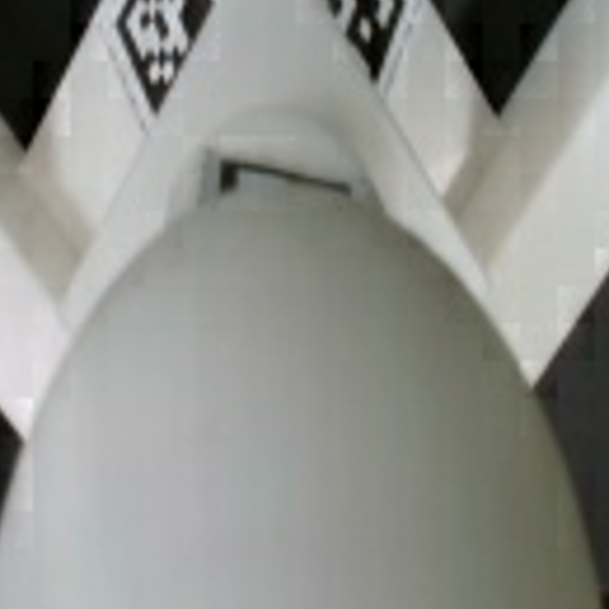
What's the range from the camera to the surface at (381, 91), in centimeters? 17.1 cm
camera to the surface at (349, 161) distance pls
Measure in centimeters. 12.4 cm
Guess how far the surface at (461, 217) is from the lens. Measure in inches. 7.4 in
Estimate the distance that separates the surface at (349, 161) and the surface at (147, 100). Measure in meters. 0.061 m
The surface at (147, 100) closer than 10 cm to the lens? No
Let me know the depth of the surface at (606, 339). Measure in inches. 8.4 in
